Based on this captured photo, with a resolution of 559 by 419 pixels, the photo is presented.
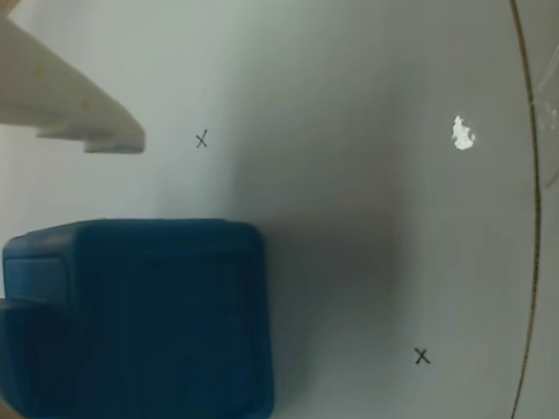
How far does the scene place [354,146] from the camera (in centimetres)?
17.0

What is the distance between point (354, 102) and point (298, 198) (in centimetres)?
4.8

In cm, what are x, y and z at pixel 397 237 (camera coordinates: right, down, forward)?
(4.7, 1.1, 16.0)

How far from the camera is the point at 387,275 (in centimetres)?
16.2

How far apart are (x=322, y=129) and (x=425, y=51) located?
0.185 feet

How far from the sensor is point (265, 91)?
0.19 metres

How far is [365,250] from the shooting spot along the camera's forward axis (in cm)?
16.7

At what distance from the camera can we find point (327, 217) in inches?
6.92

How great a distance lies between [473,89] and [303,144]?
78 mm

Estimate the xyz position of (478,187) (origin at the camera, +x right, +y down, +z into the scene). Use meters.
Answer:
(0.076, -0.008, 0.144)

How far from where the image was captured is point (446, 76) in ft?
0.49

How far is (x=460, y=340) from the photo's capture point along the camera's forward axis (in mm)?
145

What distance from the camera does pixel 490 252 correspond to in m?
0.14

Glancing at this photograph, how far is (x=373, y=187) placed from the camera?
166 millimetres

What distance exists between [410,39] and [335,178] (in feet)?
0.22

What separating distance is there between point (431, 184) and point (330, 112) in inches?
2.10

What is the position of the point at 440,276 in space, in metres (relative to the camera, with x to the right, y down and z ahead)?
(0.062, 0.026, 0.151)

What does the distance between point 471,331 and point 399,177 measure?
0.07 meters
